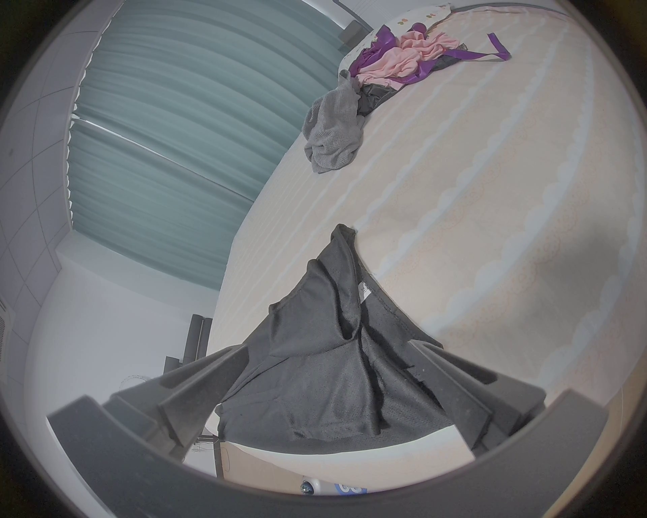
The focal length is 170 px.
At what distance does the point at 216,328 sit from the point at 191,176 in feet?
4.543

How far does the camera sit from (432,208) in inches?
5.92

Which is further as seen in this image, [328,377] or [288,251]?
[288,251]

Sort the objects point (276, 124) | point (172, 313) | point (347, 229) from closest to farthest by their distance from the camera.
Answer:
point (347, 229) → point (276, 124) → point (172, 313)

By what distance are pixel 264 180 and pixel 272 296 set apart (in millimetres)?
1441

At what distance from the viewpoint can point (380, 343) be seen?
14.3 centimetres

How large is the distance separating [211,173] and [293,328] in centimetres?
169.0

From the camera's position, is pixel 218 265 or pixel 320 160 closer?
pixel 320 160

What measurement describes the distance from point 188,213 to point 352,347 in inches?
80.18

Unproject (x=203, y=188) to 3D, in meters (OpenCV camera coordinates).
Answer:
(-1.135, -0.671, 1.379)

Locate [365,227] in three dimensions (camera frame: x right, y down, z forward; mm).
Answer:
(54, -40, 219)

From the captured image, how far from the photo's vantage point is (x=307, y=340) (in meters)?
0.200

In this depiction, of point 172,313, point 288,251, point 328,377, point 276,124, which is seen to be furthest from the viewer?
point 172,313

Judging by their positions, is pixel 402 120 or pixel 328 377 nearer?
pixel 328 377

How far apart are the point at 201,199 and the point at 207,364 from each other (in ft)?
6.251

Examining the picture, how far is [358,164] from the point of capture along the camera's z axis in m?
0.282

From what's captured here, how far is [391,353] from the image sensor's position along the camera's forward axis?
5.15 inches

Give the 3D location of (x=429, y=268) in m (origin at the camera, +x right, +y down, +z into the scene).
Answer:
(0.092, 0.008, 0.136)

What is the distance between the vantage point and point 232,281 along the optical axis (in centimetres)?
82.2

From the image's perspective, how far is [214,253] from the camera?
6.318 feet

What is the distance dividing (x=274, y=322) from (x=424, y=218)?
10.20 inches

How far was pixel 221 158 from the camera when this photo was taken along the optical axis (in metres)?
1.255

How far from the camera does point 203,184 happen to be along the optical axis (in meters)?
1.364
